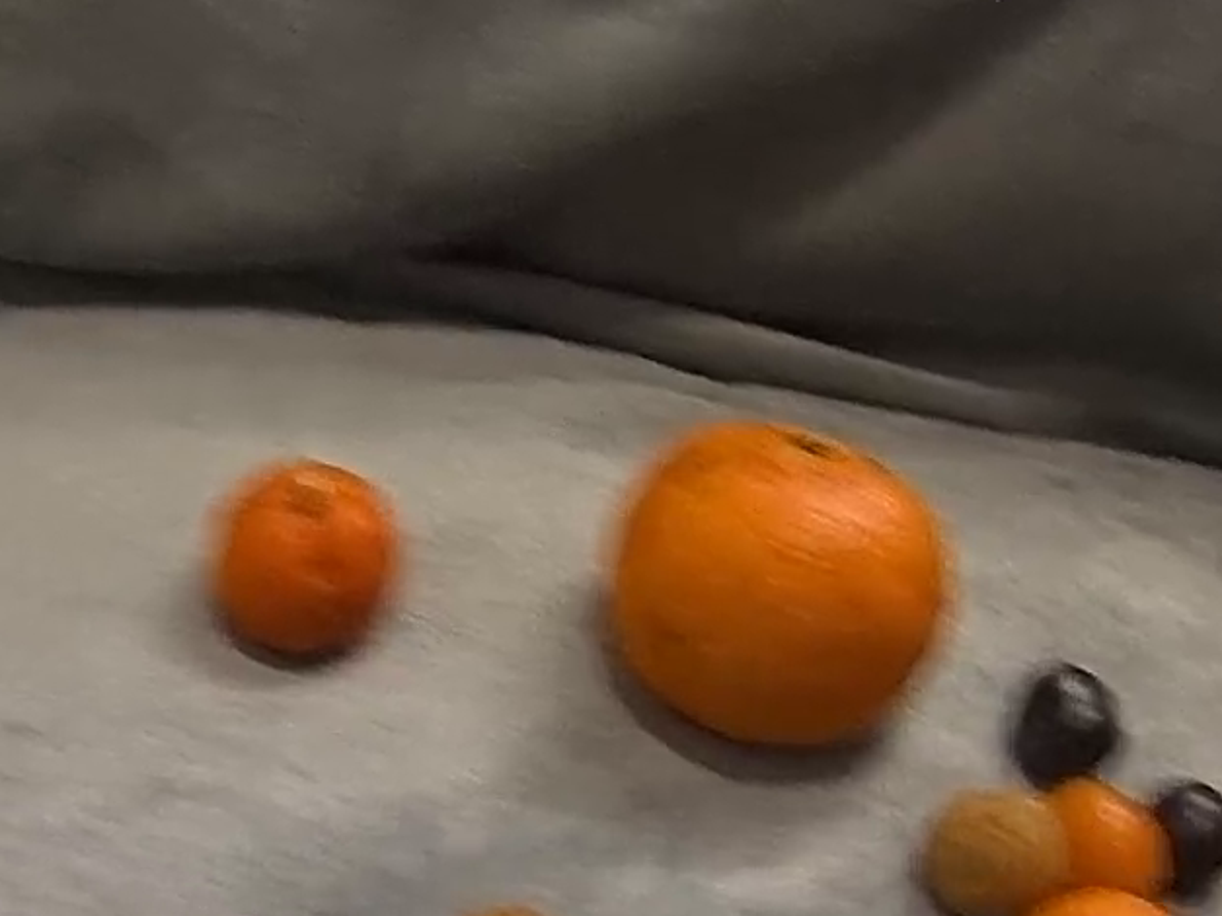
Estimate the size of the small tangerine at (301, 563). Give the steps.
Physical span ≈ 4.3 cm
Edges: (277, 663), (327, 462)
Span in pixels = sqrt((327 - 277)^2 + (663 - 462)^2) = 207 px
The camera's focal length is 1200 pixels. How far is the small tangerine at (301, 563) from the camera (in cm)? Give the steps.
Distance from the camera = focal length * physical span / span in pixels = 1200 * 4.3 / 207 = 24.9 cm
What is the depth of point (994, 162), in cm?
32.8
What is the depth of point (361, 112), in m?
0.291
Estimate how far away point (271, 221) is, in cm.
30.5
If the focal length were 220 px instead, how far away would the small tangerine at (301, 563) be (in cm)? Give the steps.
Distance from the camera = focal length * physical span / span in pixels = 220 * 4.3 / 207 = 4.6 cm
